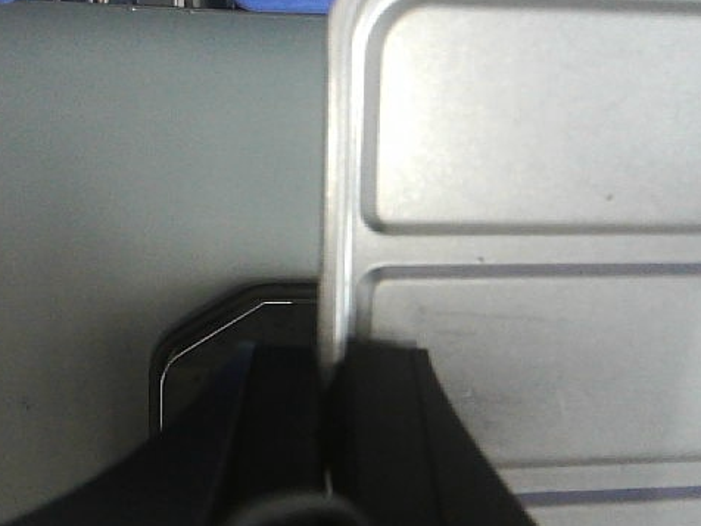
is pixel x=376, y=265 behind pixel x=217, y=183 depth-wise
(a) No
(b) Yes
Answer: (a)
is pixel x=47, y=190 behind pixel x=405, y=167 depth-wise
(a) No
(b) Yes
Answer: (b)
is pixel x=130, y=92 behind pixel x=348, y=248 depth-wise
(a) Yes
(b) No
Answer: (a)
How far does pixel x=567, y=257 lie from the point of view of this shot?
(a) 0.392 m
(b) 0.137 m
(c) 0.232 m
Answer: (b)
